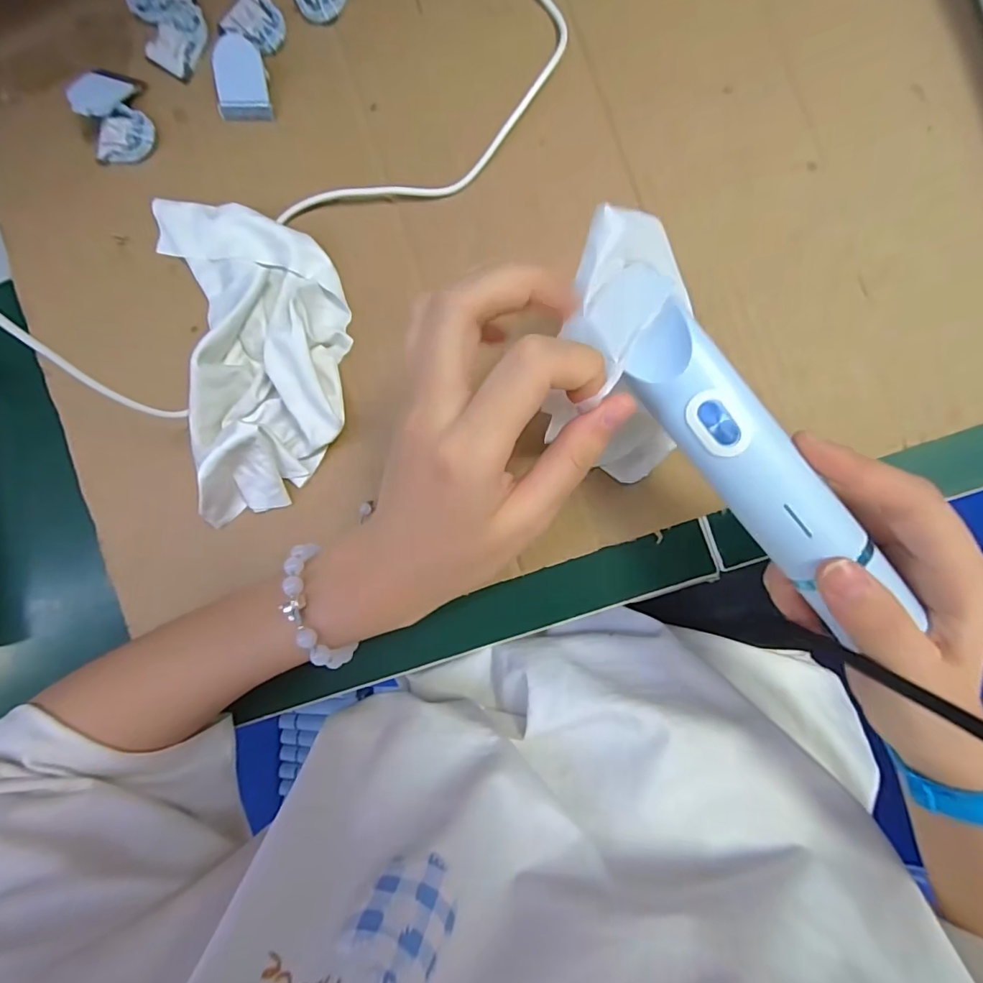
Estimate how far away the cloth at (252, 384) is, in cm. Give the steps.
Edge pixels: (234, 203), (284, 507)
Real size ≈ 16.1 cm
Size in the image = √((284 - 234)² + (507 - 203)²) = 308 px
Focal length ≈ 500 px
Depth = focal length · real size / size in the image = 500 · 16.1 / 308 = 26.1 cm
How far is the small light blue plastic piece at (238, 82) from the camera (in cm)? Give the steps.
Edge pixels: (232, 33), (247, 121)
Real size ≈ 4.9 cm
Size in the image = √((247 - 232)² + (121 - 33)²) = 89 px
Depth = focal length · real size / size in the image = 500 · 4.9 / 89 = 27.5 cm
